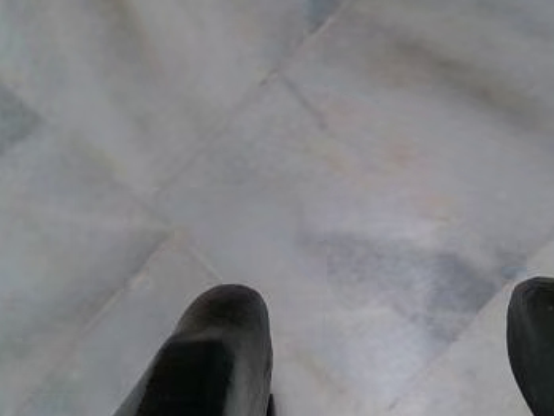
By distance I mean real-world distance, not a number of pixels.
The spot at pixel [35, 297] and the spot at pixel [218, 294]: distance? approx. 61.5cm
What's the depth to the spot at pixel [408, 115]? approx. 67.6cm
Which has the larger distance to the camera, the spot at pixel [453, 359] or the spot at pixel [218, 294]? the spot at pixel [453, 359]
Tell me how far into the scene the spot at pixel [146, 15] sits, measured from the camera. approx. 71.3cm
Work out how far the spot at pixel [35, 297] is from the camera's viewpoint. approx. 66.1cm
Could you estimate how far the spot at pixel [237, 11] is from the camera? approx. 70.7cm
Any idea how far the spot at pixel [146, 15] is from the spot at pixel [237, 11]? approx. 9.6cm
